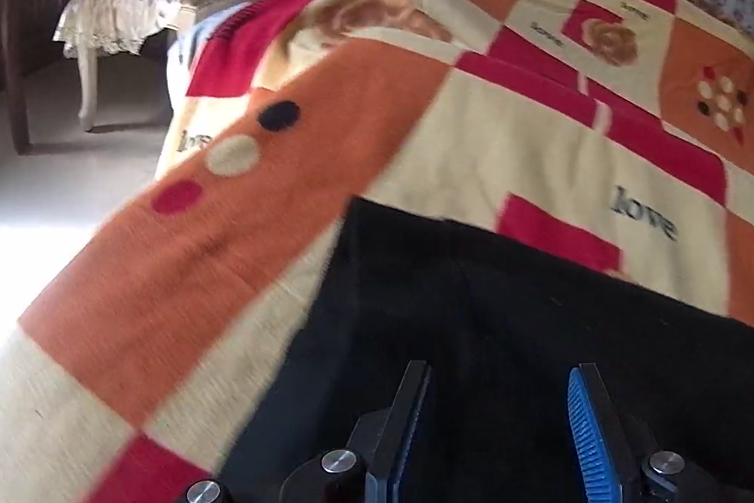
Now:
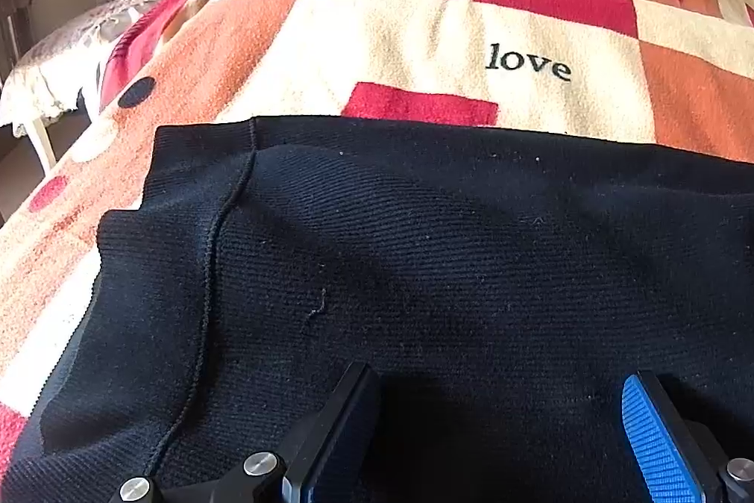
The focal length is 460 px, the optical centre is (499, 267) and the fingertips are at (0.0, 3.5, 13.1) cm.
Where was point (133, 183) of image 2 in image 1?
[297, 232]
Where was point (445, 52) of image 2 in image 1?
[582, 185]
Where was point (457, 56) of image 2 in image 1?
[591, 191]
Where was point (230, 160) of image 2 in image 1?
[435, 266]
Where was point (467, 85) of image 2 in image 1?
[598, 224]
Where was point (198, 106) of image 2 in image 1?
[352, 161]
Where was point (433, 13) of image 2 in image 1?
[573, 139]
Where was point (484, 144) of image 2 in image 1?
[630, 303]
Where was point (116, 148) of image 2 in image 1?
[262, 176]
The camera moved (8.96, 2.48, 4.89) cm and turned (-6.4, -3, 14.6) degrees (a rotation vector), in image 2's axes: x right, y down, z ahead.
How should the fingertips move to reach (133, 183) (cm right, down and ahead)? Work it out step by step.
Match in image 1: (297, 232)
Lens distortion: too large to triangulate
Estimated depth ≈ 17.9 cm
Right of the camera ≈ -18.9 cm
Down from the camera ≈ -4.3 cm
Offset = (right, down, depth) - fingertips = (-18.9, -4.3, 17.9) - (0.0, 3.5, 13.1) = (-18.9, -7.8, 4.8) cm
Between the fingers? no
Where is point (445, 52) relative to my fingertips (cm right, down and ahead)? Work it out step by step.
Match in image 1: (582, 185)
Lens distortion: noticeable, but triangulation still works here
Without the rotation = (582, 185) rotated by (6.4, 3, -14.6) degrees = (579, 108)
Disparity in x = 579 - 445 = 134 px
Pixels from centre = 579 - 499 = 80 px
Depth = (focal length * move right - pixels from centre * move ahead) / disparity = (460 * 8.96 - 80 * 4.89) / 134 = (4121.6 - 391.2) / 134 = 3730.4 / 134 = 27.8 cm
Right of the camera ≈ -3.6 cm
Down from the camera ≈ -14.1 cm
Offset = (right, down, depth) - fingertips = (-3.6, -14.1, 27.8) - (0.0, 3.5, 13.1) = (-3.6, -17.6, 14.7) cm
Between the fingers? no
